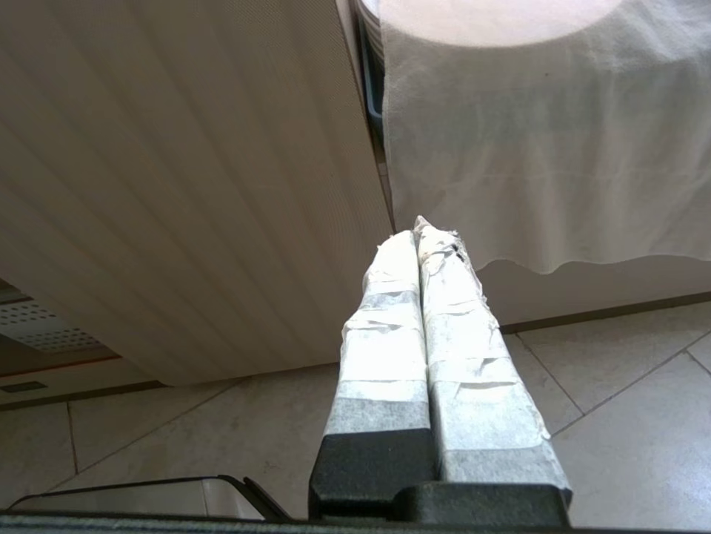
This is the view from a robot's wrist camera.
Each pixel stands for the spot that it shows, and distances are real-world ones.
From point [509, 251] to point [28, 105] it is 441 millimeters.
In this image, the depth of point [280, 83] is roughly 324 millimeters.
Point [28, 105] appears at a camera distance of 330 millimeters.
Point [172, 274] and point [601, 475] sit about 575 millimeters from each other.
